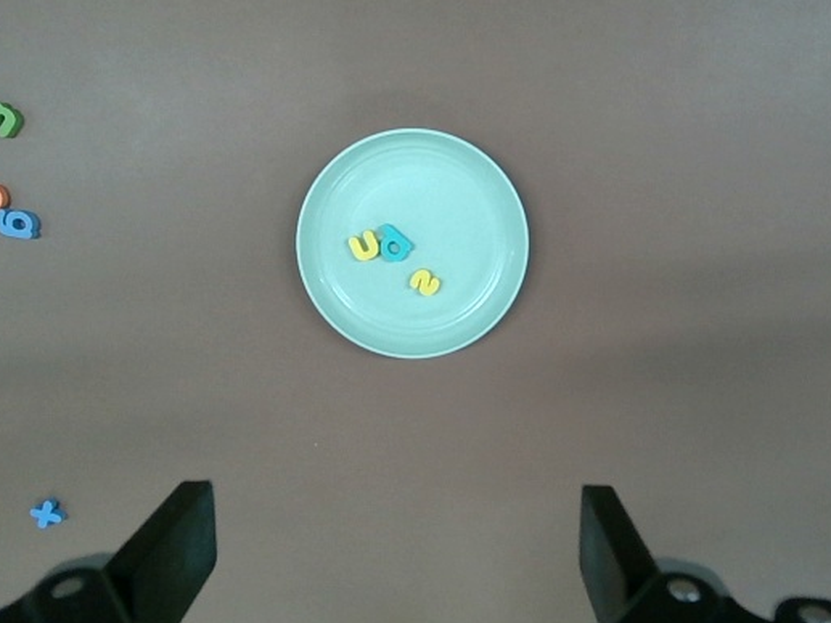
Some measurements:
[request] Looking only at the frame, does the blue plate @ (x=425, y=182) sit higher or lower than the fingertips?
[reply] higher
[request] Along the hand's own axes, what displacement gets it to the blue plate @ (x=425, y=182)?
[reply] 0.2 cm to the left, then 9.3 cm up, then 38.9 cm forward
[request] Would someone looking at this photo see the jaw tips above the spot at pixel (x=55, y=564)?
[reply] yes
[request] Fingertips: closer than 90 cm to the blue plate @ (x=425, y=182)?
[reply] yes
